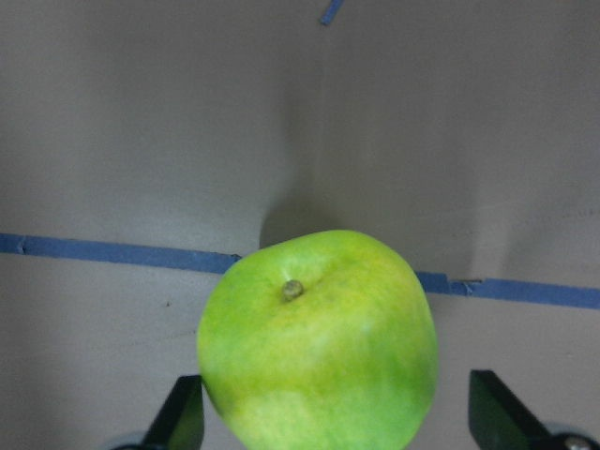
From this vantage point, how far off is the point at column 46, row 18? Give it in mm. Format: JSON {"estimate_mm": 162}
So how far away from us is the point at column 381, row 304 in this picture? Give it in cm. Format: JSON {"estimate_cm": 12.5}
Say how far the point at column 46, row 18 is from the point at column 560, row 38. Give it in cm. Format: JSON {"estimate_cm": 18.6}
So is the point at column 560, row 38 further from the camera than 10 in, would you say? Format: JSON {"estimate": false}
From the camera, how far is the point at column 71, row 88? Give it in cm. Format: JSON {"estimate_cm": 17.0}
